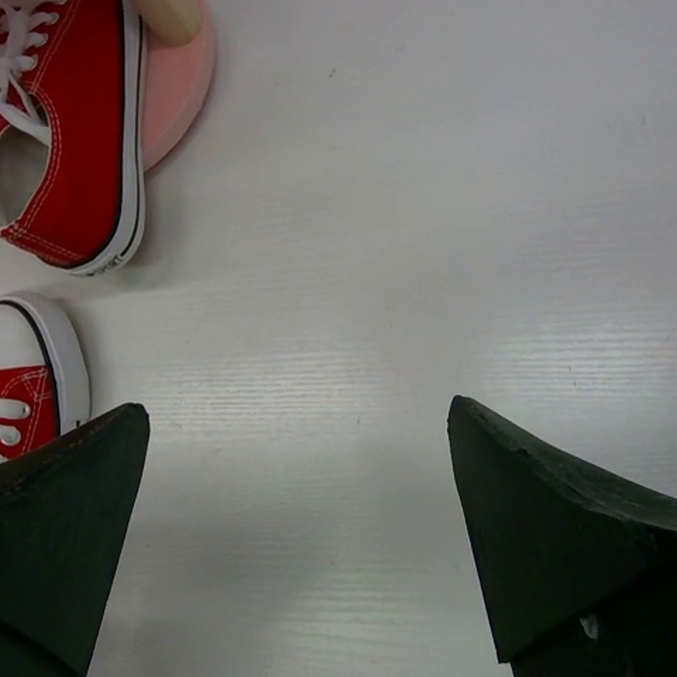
1. Dragging the sneaker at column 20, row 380 to the right in the image: toward the centre or away from the centre?
toward the centre
2. With a gradient filter shading the upper part of the frame, which of the sneaker or the shoe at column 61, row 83 receives heavier shading?
the shoe
3. To get closer to the shoe, which way should the gripper slide sideways in the camera's view, left or right?
left
